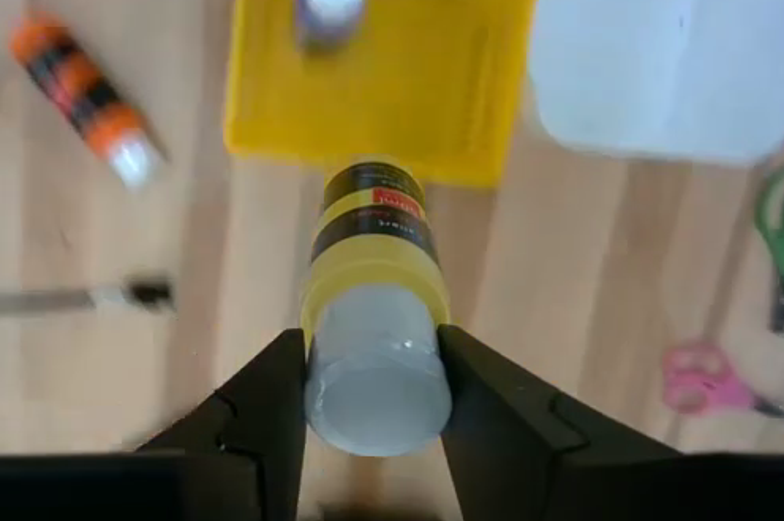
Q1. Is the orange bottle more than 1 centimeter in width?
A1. yes

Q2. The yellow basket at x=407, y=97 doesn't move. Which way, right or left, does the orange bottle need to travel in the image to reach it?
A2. right

